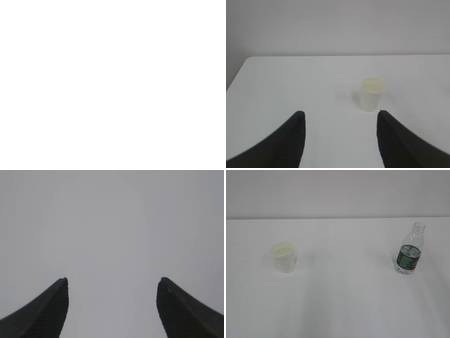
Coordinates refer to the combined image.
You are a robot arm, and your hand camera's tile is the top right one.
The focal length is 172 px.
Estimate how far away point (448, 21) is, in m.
0.692
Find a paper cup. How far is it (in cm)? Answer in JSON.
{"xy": [371, 94], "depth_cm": 46.2}
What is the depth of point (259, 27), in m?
0.664
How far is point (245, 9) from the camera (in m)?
0.617
